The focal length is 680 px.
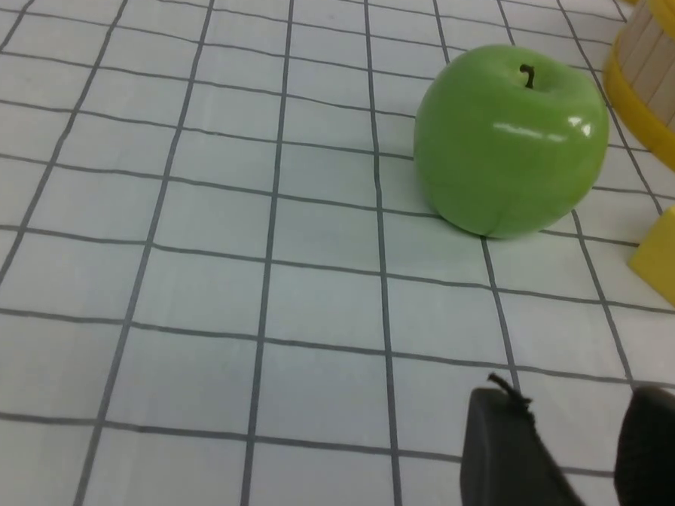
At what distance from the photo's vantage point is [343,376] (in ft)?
0.81

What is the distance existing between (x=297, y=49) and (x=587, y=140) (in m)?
0.19

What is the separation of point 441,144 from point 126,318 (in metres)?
0.14

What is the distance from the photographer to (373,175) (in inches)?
12.98

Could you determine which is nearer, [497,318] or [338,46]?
[497,318]

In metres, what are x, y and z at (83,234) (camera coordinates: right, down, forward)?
(-0.101, -0.007, 0.268)

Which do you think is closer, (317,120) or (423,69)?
(317,120)

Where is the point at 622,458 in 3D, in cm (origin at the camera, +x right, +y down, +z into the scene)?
(4.7, 3.4, 11.3)

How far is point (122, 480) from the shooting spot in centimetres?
20.5

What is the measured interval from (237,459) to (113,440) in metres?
0.04

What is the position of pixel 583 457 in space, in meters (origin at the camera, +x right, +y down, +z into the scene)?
(0.087, 0.072, 0.244)

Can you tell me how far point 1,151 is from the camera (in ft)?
0.95

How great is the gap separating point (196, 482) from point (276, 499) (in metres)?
0.03

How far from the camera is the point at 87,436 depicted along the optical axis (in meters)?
0.21

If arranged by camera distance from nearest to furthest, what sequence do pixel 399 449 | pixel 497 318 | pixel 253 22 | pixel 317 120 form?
pixel 399 449 < pixel 497 318 < pixel 317 120 < pixel 253 22

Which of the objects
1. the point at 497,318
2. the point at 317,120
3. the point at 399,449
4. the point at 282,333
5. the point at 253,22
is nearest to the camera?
the point at 399,449

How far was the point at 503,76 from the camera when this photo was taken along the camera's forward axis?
0.27m

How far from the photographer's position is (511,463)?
0.303ft

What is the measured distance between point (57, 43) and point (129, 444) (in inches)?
9.23

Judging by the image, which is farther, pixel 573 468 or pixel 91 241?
pixel 91 241

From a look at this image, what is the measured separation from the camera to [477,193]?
11.17 inches

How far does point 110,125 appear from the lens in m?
0.32

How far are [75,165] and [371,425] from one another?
0.17 metres
